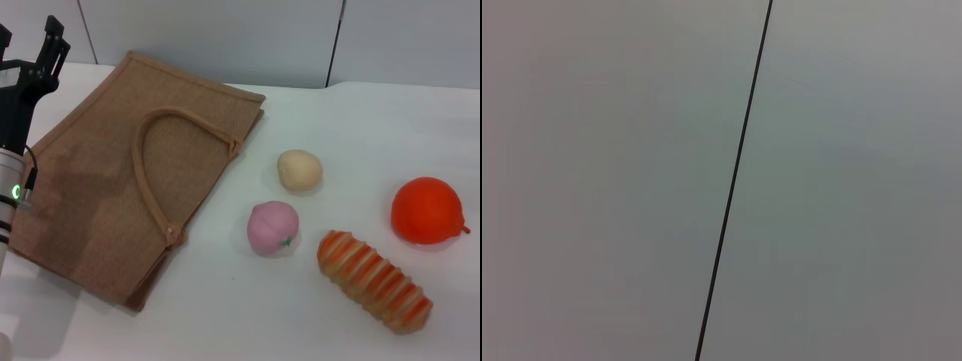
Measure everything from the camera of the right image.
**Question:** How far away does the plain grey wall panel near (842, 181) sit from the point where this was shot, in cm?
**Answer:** Looks like 42.7 cm.

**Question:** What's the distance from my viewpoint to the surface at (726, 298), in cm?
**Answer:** That's 38.4 cm.

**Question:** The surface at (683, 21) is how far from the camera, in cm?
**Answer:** 48.6 cm, roughly.

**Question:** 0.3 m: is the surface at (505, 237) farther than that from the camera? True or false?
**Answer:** true

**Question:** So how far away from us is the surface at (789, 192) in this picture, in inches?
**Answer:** About 16.5 in from the camera.

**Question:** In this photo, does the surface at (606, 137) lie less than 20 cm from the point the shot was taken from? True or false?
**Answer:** false

